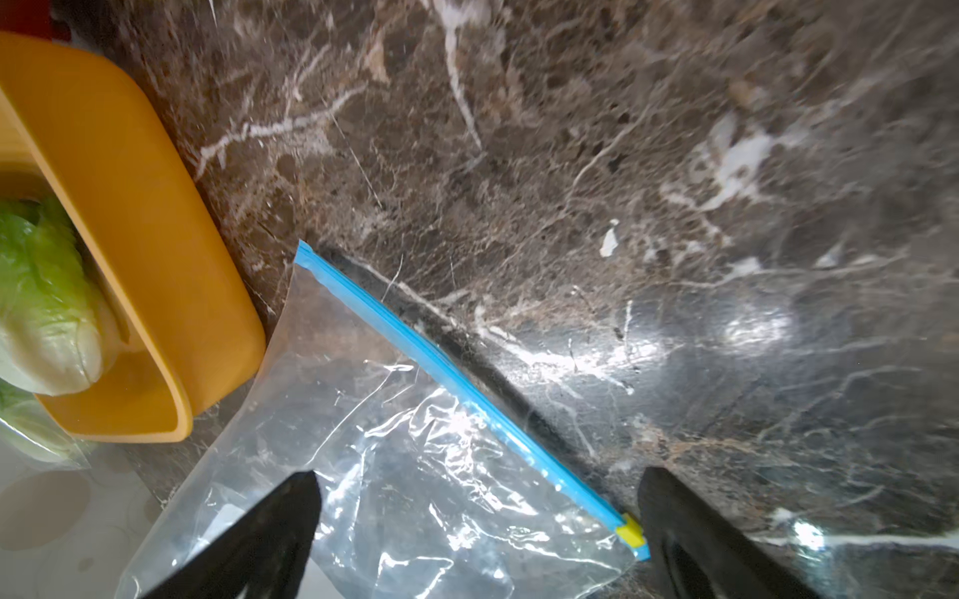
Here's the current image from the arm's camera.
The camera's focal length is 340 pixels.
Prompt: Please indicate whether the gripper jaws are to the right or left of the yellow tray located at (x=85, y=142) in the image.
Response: right

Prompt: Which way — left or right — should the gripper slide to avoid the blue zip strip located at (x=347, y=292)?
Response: right

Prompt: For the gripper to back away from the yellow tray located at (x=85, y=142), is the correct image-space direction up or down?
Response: down

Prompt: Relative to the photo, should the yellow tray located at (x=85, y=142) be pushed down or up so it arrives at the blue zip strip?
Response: down

